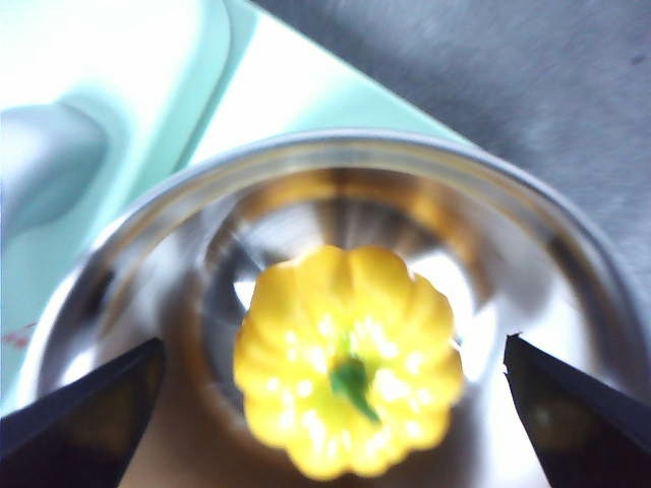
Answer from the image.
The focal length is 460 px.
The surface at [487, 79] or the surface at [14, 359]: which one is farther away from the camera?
I think the surface at [487, 79].

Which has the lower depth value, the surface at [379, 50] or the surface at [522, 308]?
The nearer one is the surface at [522, 308].

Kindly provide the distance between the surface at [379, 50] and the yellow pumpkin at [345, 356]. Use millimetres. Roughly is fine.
Straight line: 154 millimeters.

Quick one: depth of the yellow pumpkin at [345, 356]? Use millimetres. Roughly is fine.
Depth: 140 millimeters.

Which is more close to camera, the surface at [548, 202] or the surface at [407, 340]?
The surface at [548, 202], I think.

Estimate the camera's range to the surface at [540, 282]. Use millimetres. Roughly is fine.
I'd say 124 millimeters.

